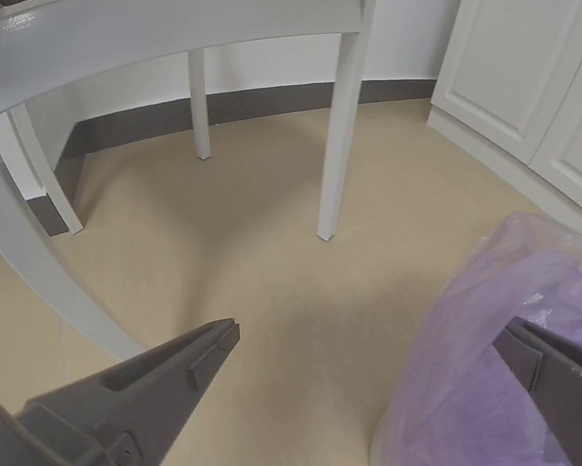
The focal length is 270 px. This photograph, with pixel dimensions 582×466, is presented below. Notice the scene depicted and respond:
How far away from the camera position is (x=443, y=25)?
760 mm

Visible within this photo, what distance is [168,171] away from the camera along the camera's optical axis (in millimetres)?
621

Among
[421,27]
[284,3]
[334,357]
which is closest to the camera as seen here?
[284,3]

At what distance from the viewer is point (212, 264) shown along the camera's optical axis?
18.32 inches

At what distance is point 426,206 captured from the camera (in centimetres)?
56.1

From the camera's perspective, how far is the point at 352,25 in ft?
0.72

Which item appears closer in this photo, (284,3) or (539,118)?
(284,3)

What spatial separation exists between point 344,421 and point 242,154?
23.22 inches

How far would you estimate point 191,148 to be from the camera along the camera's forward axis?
2.235 ft

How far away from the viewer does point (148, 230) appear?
509 millimetres

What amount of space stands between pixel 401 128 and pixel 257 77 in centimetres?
49.0

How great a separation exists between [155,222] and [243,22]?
0.45 meters

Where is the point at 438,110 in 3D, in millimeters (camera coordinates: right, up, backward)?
(489, 409, -767)

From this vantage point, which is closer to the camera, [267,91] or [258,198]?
[258,198]

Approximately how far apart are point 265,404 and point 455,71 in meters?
0.93

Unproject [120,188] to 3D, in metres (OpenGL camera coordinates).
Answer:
(-0.385, 0.084, -0.578)

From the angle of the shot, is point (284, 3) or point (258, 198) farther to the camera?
point (258, 198)

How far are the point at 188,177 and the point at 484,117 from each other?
81.3cm

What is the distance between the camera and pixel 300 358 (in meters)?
0.37

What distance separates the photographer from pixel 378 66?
82.3cm

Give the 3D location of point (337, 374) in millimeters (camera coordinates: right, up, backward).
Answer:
(55, -192, -351)

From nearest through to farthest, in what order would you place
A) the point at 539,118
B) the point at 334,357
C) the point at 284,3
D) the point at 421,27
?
the point at 284,3 < the point at 334,357 < the point at 539,118 < the point at 421,27

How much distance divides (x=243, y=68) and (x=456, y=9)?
2.894 feet
